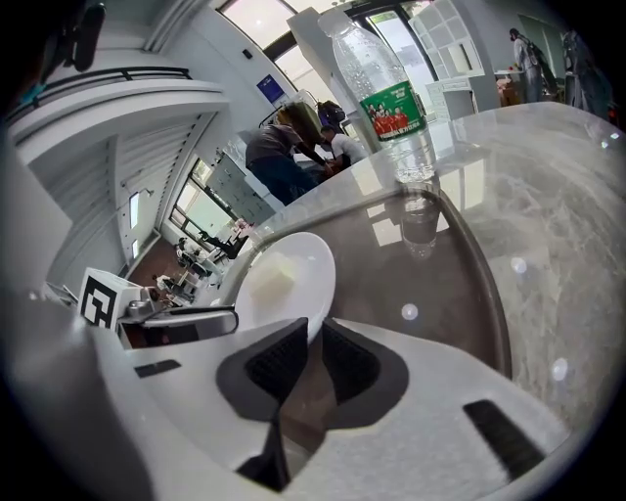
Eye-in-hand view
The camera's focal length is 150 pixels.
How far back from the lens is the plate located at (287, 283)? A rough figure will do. 7 inches
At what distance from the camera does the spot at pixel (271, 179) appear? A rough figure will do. 50 inches
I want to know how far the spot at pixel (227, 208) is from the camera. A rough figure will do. 150 inches
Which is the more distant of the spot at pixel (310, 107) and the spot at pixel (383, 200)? the spot at pixel (310, 107)
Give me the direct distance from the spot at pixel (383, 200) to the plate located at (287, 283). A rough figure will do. 7 inches
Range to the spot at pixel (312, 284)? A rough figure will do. 6 inches
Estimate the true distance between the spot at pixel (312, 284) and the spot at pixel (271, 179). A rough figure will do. 54 inches
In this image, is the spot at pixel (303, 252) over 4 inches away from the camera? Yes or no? yes
